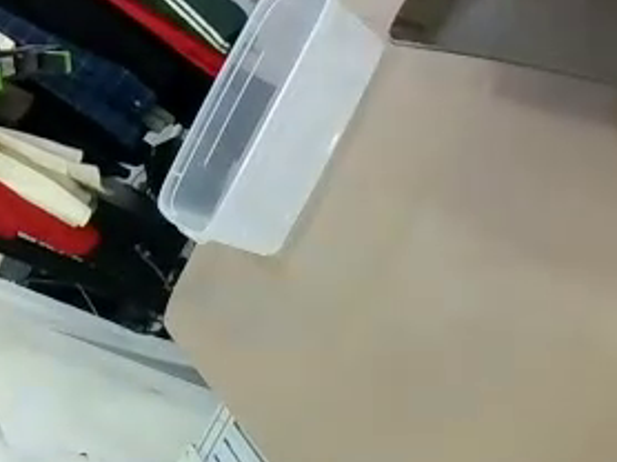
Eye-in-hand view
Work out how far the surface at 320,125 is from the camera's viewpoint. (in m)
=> 0.902
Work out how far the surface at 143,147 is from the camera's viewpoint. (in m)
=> 2.106
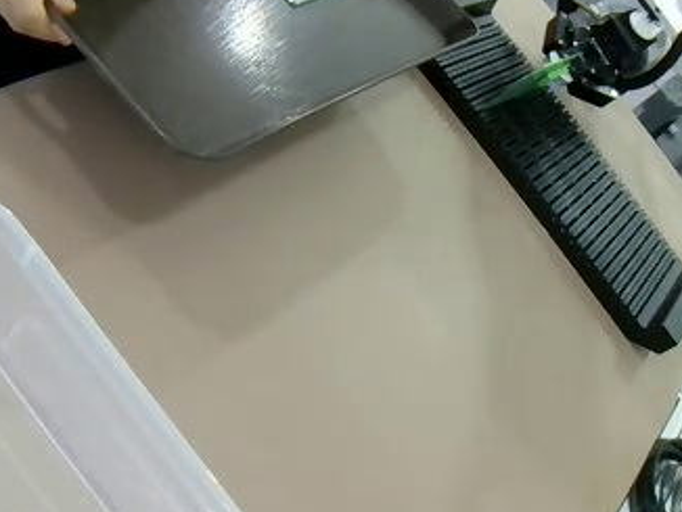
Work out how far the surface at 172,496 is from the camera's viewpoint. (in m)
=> 0.374
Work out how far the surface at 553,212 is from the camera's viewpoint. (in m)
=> 0.796
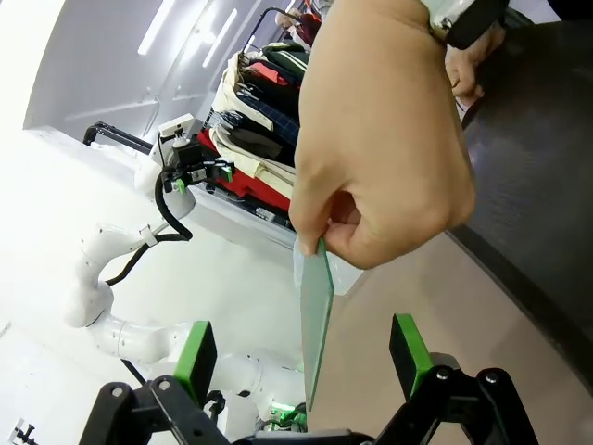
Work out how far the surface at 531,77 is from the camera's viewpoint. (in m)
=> 0.282
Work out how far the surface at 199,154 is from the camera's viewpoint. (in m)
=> 0.679
